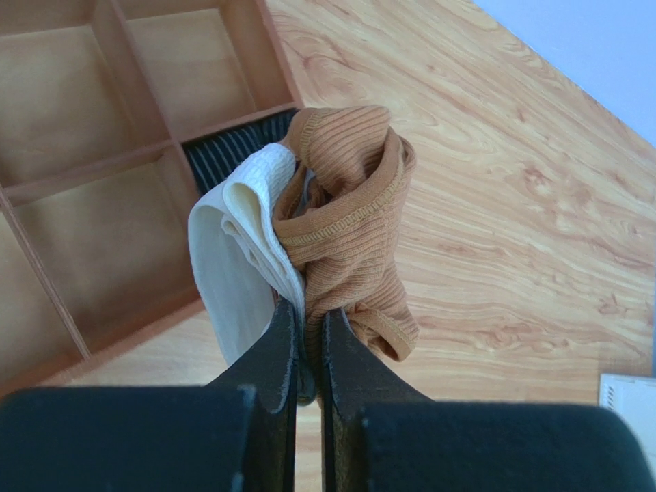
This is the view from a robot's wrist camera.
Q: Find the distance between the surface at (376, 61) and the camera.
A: 387 millimeters
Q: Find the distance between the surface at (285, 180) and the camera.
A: 127 millimeters
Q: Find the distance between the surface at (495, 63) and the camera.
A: 488 millimeters
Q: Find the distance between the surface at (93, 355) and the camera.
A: 207 millimeters
